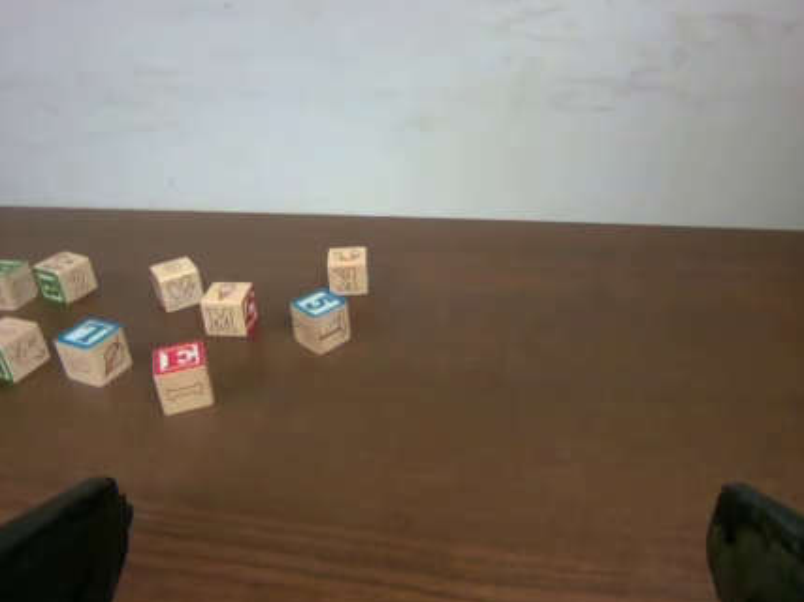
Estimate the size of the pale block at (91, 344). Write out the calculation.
Physical size ≈ 4.4 cm
Endpoints: (82, 321), (107, 383)
Size in pixels = √((107 - 82)² + (383 - 321)²) = 67 px
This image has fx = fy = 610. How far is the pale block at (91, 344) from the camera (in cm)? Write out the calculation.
Depth = focal length × physical size / size in pixels = 610 × 4.4 / 67 = 40.1 cm
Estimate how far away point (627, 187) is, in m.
0.592
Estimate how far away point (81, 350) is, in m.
0.387
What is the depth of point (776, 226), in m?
0.594
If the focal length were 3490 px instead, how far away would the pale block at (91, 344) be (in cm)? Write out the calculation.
Depth = focal length × physical size / size in pixels = 3490 × 4.4 / 67 = 229.2 cm
